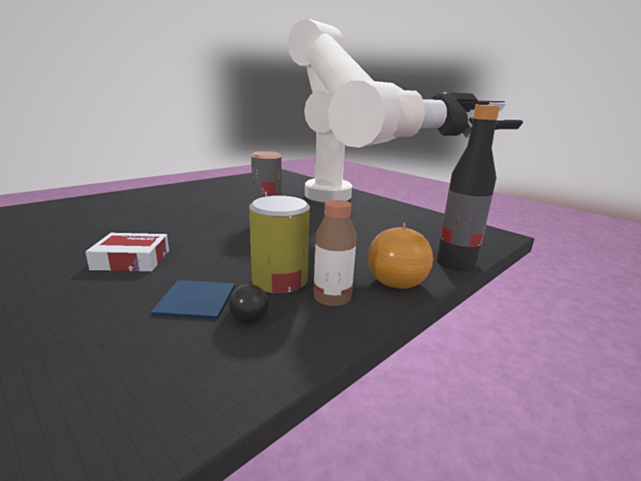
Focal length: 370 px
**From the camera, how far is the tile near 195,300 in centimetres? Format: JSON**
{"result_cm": 43.5}

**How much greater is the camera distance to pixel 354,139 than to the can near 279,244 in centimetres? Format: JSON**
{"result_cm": 7.2}

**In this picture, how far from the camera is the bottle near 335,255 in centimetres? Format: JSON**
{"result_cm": 41.9}

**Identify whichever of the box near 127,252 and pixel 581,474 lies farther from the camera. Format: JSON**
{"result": "pixel 581,474"}

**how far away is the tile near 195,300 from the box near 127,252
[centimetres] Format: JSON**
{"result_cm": 13.7}

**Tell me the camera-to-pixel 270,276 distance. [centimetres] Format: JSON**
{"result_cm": 45.1}

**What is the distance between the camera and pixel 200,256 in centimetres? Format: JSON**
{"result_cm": 55.6}

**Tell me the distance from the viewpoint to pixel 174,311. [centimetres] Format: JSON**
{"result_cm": 41.2}

